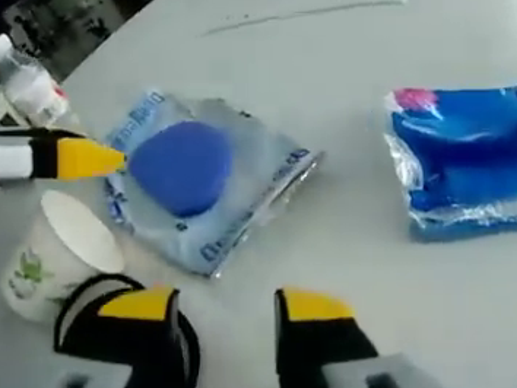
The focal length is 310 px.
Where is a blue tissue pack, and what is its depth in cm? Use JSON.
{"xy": [246, 167], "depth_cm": 20.8}
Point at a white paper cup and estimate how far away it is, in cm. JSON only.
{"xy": [67, 247], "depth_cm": 15.9}
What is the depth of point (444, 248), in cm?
12.1
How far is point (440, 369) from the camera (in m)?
0.083
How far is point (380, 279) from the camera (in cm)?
12.8
